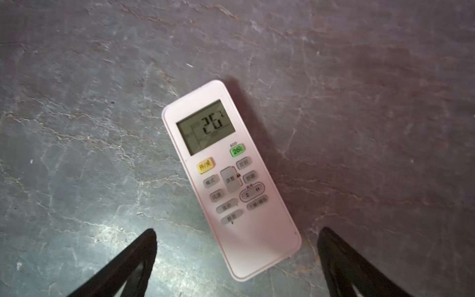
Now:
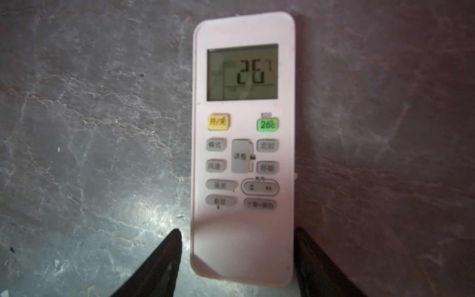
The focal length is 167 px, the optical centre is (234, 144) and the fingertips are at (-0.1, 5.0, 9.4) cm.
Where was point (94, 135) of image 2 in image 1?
[67, 148]
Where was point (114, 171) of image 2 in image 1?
[84, 178]
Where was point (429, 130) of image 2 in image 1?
[307, 146]
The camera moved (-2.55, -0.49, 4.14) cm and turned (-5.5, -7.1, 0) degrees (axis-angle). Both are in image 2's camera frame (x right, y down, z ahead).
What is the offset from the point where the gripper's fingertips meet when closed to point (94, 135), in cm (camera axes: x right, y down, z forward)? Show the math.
Same point in image 1: (67, 148)
Lens distortion: small, but non-square pixels can throw off triangulation
Estimated depth ~ 12.3 cm
Right of the camera = (x - centre x) * depth / focal length = (94 - 234) * 12.3 / 167 = -10.3 cm
Down from the camera = (y - centre y) * depth / focal length = (135 - 144) * 12.3 / 167 = -0.7 cm
From the fingertips = (right, down, depth) - fingertips = (-10.3, -0.7, 12.3) - (-0.1, 5.0, 9.4) = (-10.2, -5.7, 2.9) cm
Between the fingers? no
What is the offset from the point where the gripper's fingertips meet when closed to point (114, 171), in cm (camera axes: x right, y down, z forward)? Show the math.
Same point in image 1: (84, 178)
Lens distortion: small
Without the rotation = (84, 178) rotated by (5.5, 7.1, 0) degrees = (119, 159)
Shift in y = 159 - 171 = -12 px
Pixels from centre = 159 - 144 = 15 px
Depth = (focal length * move down - pixels from centre * move ahead) / shift = (167 * (-0.49) - 15 * 4.14) / (-12) = (-81.83 - 62.1) / (-12) = -143.93 / (-12) = 12.0 cm
Right of the camera = (x - centre x) * depth / focal length = (114 - 234) * 12.0 / 167 = -8.6 cm
Down from the camera = (y - centre y) * depth / focal length = (171 - 144) * 12.0 / 167 = 1.9 cm
From the fingertips = (right, down, depth) - fingertips = (-8.6, 1.9, 12.0) - (-0.1, 5.0, 9.4) = (-8.5, -3.1, 2.6) cm
Between the fingers? no
